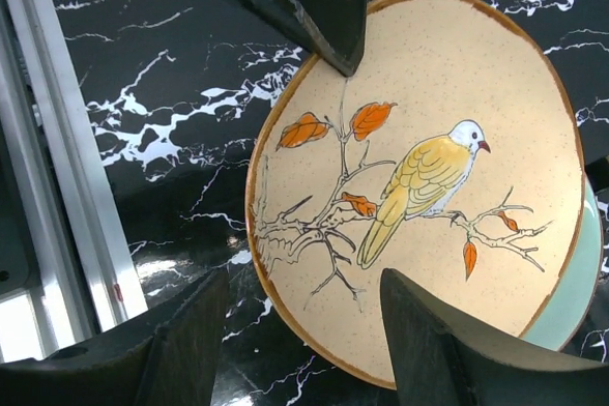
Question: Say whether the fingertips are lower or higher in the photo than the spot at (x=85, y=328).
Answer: higher

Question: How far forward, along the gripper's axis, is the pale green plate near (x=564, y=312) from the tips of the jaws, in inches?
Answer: approx. 1.2 in

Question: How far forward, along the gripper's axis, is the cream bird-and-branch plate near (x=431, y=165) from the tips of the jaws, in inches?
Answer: approx. 3.2 in

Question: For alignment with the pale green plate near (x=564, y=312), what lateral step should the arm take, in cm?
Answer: right 15.1 cm

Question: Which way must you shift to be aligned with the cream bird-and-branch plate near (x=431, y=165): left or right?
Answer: right

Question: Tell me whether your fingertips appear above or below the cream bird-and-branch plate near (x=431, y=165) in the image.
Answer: below

